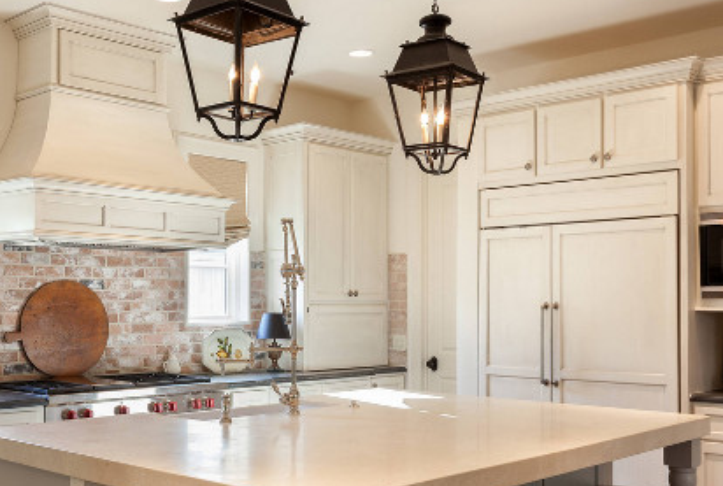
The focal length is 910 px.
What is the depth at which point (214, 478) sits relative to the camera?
6.99 ft

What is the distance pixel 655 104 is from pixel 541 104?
678 millimetres

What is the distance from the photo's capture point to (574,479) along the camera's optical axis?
3.74 m

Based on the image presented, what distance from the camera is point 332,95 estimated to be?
6.91 m

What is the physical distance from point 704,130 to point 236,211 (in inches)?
115

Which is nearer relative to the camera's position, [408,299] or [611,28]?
[611,28]

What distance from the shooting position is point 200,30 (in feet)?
8.53

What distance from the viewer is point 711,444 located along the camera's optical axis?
4831mm

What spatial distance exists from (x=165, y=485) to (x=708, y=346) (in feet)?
12.6

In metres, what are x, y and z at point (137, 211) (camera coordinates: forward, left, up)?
(4.94, 1.23, 0.18)

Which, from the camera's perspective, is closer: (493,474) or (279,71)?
(493,474)

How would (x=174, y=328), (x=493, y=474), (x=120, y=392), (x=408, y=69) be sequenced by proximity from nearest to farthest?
(x=493, y=474) → (x=408, y=69) → (x=120, y=392) → (x=174, y=328)

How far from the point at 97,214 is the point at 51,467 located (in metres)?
2.42

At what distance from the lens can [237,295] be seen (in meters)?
6.20

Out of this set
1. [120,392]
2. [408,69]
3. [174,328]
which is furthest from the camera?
[174,328]

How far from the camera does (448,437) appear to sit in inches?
113

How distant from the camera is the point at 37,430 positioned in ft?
9.30

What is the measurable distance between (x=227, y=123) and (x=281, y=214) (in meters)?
0.74

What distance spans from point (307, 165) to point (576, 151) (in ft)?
5.91

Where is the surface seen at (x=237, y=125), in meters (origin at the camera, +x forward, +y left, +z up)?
(2.51, 0.34, 0.33)

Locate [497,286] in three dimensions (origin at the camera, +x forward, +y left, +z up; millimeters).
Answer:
(5674, -838, -275)

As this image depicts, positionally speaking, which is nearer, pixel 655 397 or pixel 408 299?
pixel 655 397

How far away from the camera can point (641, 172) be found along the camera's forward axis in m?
5.16
